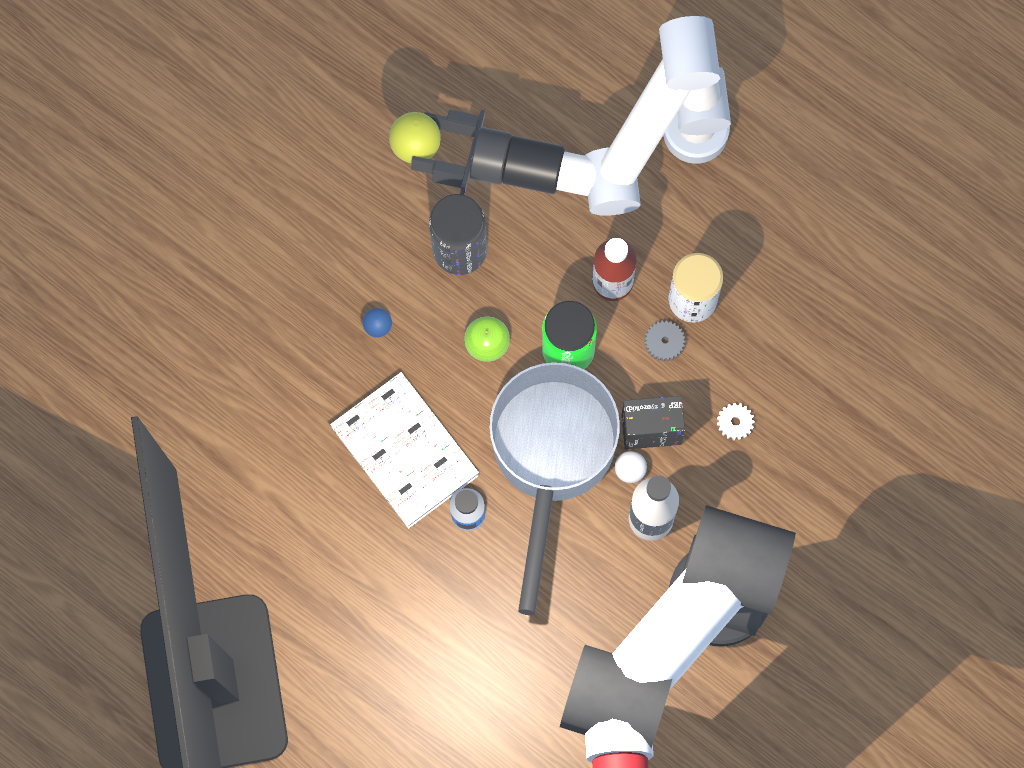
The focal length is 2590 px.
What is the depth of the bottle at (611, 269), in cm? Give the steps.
Physical size ≈ 5.4 cm
Edges: (593, 269), (634, 269)
Apparent size = 634 - 593 = 41 px
Depth = focal length · physical size / apparent size = 2590 · 5.4 / 41 = 341.1 cm
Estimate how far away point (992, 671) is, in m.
3.400
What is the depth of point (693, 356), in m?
3.497
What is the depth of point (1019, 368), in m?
3.489
